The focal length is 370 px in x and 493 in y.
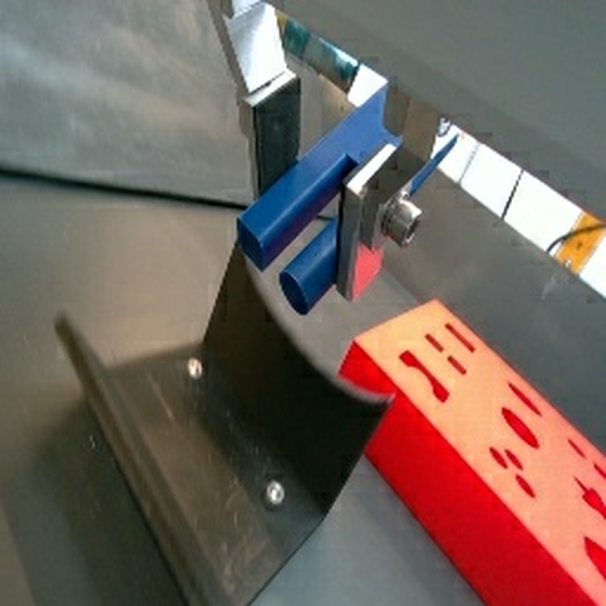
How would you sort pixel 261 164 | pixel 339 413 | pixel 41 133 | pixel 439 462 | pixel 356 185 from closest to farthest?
pixel 356 185 → pixel 261 164 → pixel 339 413 → pixel 439 462 → pixel 41 133

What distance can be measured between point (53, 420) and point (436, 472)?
224 mm

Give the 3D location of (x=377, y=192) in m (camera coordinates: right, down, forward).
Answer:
(0.024, -0.024, 0.109)

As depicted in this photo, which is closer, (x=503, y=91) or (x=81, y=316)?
(x=503, y=91)

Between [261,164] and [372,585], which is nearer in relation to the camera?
[261,164]

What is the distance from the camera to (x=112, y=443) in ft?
0.468

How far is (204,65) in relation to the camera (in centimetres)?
45.2

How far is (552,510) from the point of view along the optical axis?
24.4 centimetres

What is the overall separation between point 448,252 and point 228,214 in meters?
0.342

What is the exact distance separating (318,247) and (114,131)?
0.984 ft

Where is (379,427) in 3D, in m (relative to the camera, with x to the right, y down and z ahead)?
(0.060, 0.067, 0.265)

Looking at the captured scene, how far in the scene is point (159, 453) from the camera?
18.3 cm

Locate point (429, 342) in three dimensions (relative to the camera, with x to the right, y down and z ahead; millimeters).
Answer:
(124, 27, 341)

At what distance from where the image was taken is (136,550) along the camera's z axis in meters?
0.156

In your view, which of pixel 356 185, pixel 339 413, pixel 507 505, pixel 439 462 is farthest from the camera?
pixel 439 462

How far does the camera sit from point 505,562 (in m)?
0.224

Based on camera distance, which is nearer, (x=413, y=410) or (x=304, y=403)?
(x=304, y=403)

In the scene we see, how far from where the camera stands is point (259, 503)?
7.56 inches

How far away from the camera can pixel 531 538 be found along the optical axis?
0.215 meters

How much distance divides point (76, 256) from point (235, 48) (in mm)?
201

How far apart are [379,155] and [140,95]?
0.341 m

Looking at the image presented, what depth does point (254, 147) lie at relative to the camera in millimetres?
134

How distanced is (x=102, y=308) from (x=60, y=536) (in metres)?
0.119
